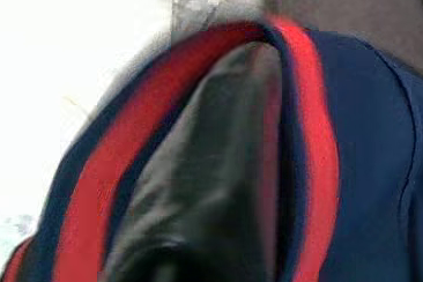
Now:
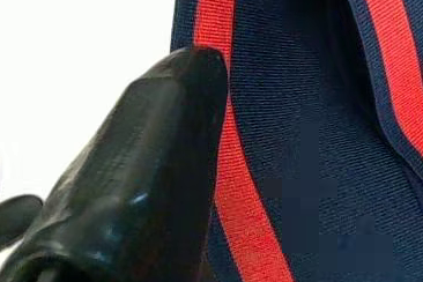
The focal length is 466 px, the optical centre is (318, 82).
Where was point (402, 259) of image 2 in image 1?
out of view
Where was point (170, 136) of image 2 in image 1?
on the gripper
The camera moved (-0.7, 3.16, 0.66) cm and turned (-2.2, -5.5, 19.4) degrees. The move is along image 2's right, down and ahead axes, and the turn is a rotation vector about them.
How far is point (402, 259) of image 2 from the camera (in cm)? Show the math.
Same point in image 1: out of view, so can't triangulate
Depth by eye: about 12.7 cm
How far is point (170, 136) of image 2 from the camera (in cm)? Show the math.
Same point in image 1: it moves with the camera, so can't triangulate
Depth by eye: about 6.5 cm
